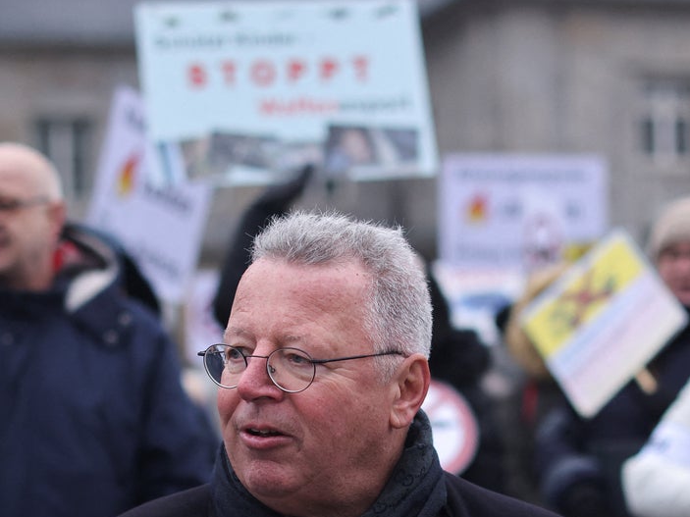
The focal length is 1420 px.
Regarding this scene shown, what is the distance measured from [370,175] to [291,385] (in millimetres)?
4147

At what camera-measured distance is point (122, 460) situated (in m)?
3.82

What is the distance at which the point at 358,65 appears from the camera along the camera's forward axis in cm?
662

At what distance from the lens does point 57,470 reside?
3.70 meters

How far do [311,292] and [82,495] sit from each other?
1.71 m

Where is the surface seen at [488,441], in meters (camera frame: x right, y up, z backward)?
(0.47, -0.60, -4.66)

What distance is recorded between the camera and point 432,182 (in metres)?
30.4

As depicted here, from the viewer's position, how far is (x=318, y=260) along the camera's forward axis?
2260 mm

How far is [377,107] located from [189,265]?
1.24 meters

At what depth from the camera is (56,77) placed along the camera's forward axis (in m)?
28.8

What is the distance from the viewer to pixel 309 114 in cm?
653

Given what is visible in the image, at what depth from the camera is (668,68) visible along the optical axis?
2797 centimetres

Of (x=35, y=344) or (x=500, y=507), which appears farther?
(x=35, y=344)

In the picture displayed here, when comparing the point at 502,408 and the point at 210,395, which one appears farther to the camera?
the point at 210,395

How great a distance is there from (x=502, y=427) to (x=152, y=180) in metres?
2.00

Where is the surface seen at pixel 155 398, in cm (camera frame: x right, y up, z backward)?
(-53, -39, -393)

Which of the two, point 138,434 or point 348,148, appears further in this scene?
point 348,148

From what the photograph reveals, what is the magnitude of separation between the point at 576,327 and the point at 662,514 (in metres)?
1.40

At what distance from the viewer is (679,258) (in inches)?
205

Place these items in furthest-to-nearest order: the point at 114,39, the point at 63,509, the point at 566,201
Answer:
the point at 114,39, the point at 566,201, the point at 63,509

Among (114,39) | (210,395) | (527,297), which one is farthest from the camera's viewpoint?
(114,39)

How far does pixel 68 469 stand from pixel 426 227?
26.5 metres

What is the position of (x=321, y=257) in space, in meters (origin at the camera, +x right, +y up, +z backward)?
(-0.04, 0.00, -2.26)
